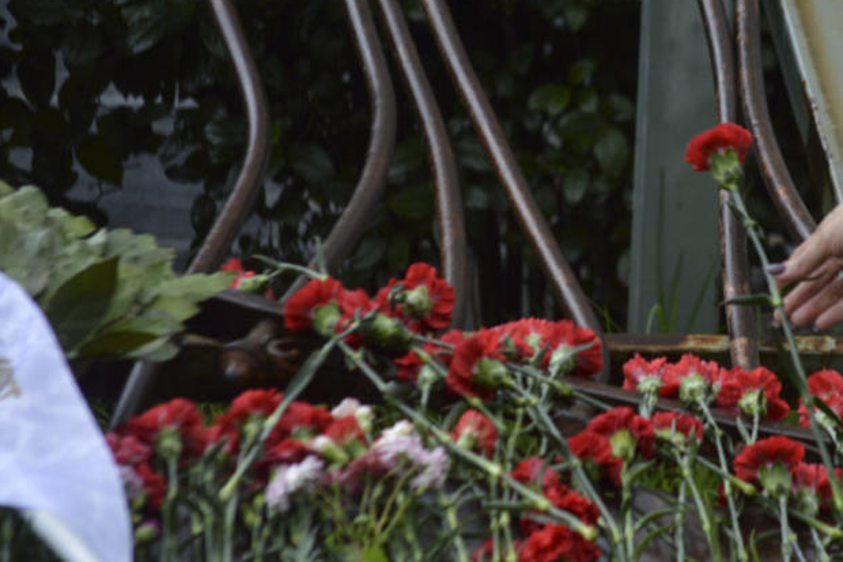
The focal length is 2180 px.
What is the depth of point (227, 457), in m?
1.74
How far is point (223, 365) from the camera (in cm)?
186.8
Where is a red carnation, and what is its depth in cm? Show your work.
Location: (170, 427)
Edges: (124, 422), (207, 432)
Apparent size = sqrt((207 - 124)**2 + (432 - 422)**2) = 84 px
True size ~ 6.5 cm
Distance from the camera = focal length * true size / apparent size = 2180 * 6.5 / 84 = 168.7 cm
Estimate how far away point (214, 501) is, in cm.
168.2
